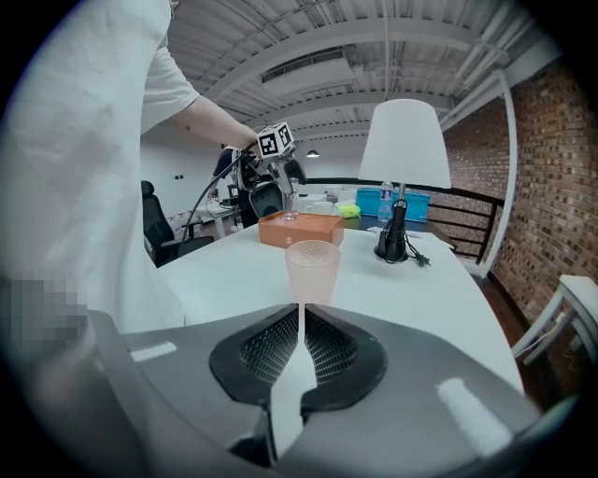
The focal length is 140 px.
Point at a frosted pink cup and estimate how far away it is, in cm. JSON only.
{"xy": [312, 270], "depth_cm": 16.0}
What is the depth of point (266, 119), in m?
3.42
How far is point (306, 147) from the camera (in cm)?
502.1
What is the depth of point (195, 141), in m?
2.88
